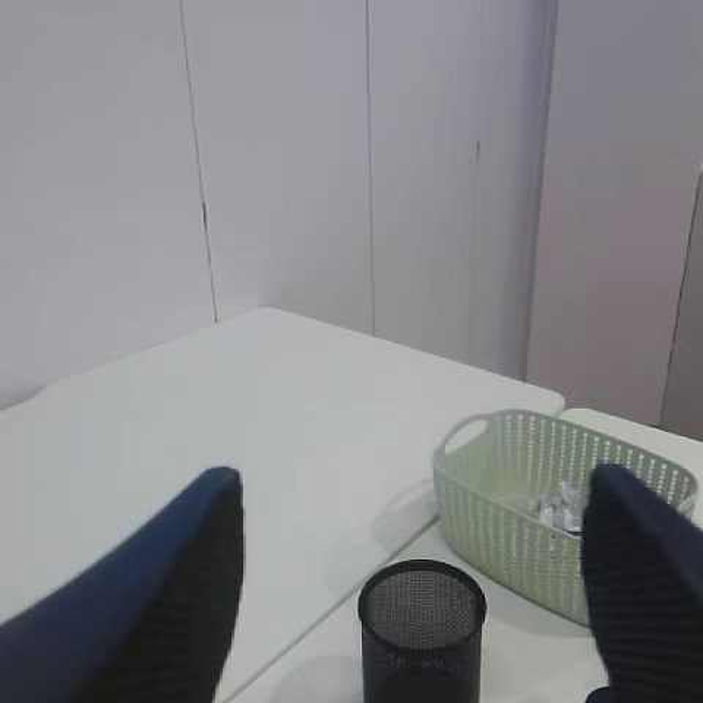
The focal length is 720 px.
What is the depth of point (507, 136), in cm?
190.4
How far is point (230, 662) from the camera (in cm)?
60.3
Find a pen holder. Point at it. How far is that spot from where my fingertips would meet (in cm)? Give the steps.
Where the fingertips would meet: at (413, 519), depth ≈ 12.0 cm
Pen holder: at (422, 631), depth ≈ 53.4 cm
Forward = object depth - fingertip depth = 53.4 - 12.0 = 41.4 cm
Right of the fingertips ≈ 1.4 cm
Down from the fingertips ≈ 19.1 cm
Total distance = √(forward² + right² + down²) = √(41.4² + 1.4² + 19.1²) = 45.6 cm
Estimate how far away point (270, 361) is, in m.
1.126
